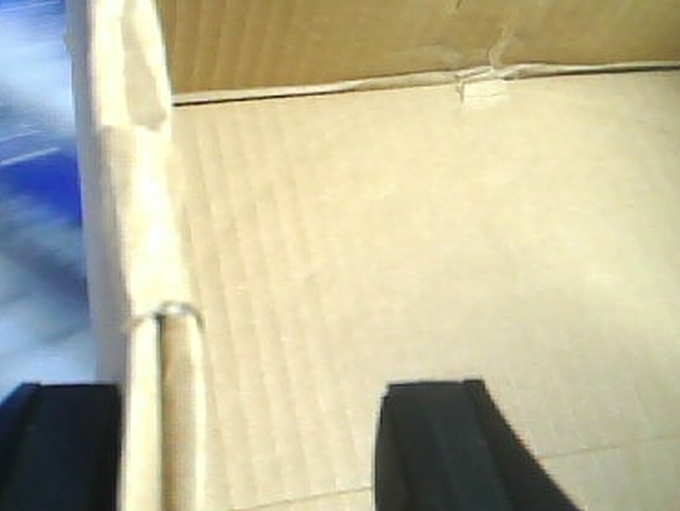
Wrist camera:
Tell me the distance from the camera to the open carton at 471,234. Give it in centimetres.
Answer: 33.3 cm
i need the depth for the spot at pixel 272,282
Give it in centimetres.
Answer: 31.2 cm
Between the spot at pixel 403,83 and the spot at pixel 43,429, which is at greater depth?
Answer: The spot at pixel 403,83
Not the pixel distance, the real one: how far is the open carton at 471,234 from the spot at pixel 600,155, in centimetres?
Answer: 6.8 cm
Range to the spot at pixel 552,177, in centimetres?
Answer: 35.1 cm
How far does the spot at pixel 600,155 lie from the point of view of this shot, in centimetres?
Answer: 36.3 cm
